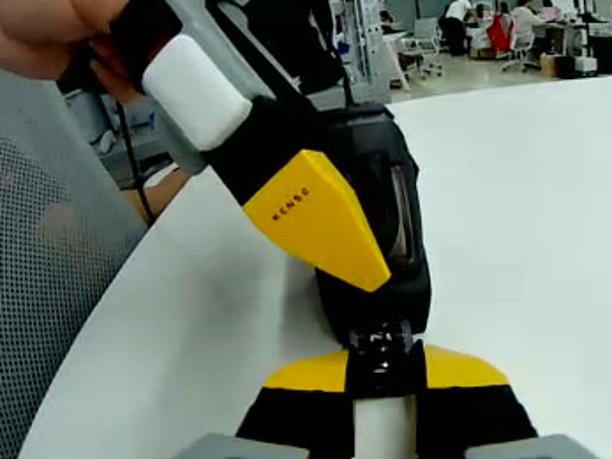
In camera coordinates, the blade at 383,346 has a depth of 0.126 m.
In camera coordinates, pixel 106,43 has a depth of 0.119 m.
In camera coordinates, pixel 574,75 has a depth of 2.855 m.
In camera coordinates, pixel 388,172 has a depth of 0.132 m.
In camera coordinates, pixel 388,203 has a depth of 0.131 m.
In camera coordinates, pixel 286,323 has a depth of 0.170 m.
